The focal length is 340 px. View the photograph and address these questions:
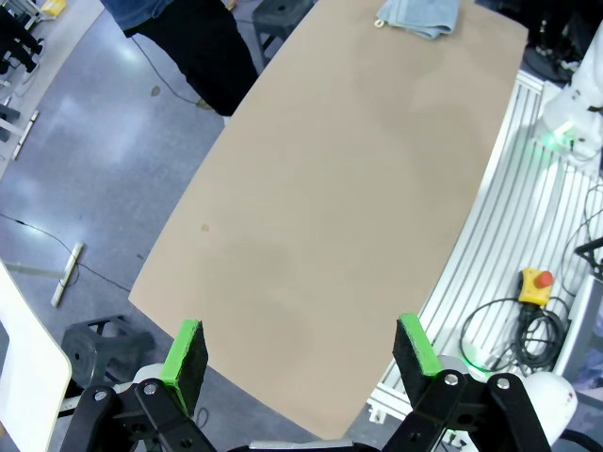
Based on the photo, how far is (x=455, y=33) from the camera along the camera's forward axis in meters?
0.746

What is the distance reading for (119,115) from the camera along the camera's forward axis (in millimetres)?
2060

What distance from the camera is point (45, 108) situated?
2326 millimetres

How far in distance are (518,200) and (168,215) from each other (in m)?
1.669

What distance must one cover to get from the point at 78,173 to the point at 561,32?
10.783 ft

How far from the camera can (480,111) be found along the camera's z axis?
693 millimetres

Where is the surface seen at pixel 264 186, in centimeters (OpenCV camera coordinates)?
(-8.2, -10.2, 75.6)

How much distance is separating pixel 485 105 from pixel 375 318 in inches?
21.93

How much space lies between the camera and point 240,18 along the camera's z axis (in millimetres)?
2020

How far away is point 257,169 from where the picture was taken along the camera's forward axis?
0.768m

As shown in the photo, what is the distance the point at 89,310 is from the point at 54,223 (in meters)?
0.742

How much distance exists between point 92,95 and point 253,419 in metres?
2.534

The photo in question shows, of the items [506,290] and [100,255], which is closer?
[506,290]

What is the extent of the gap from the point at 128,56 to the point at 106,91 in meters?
0.330

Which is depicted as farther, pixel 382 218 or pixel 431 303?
pixel 431 303

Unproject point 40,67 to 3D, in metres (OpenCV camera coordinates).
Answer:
(-2.703, -1.718, 2.497)

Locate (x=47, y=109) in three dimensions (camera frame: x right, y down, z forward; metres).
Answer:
(-2.267, -1.100, 2.313)

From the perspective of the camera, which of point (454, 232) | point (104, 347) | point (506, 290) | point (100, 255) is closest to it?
point (454, 232)

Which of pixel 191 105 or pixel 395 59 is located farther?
pixel 191 105

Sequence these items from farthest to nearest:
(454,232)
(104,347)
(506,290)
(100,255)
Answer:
(100,255)
(104,347)
(506,290)
(454,232)

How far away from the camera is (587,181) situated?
0.727m

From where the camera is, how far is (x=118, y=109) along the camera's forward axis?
207.5 centimetres

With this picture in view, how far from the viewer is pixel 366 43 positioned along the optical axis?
0.785 m
